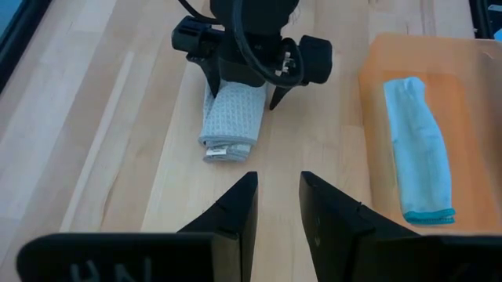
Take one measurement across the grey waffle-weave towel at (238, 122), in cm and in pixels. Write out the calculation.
Actual size ≈ 7.5 cm
Edges: (204, 118), (259, 126)
Size in the image = √((259 - 204)² + (126 - 118)²) = 56 px
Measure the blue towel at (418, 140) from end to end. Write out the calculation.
Actual size ≈ 19.9 cm
Edges: (409, 77), (430, 224)
Size in the image = √((430 - 409)² + (224 - 77)²) = 148 px
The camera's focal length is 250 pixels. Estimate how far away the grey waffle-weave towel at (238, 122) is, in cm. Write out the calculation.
Depth = focal length · actual size / size in the image = 250 · 7.5 / 56 = 33.5 cm
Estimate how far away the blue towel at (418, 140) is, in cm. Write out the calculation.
Depth = focal length · actual size / size in the image = 250 · 19.9 / 148 = 33.6 cm
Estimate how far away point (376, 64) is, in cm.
35.7
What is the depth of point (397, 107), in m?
0.349
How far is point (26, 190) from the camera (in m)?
0.312
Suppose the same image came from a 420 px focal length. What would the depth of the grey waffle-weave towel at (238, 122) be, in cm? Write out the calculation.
Depth = focal length · actual size / size in the image = 420 · 7.5 / 56 = 56.2 cm
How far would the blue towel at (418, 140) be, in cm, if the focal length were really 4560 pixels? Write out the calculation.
Depth = focal length · actual size / size in the image = 4560 · 19.9 / 148 = 613.1 cm
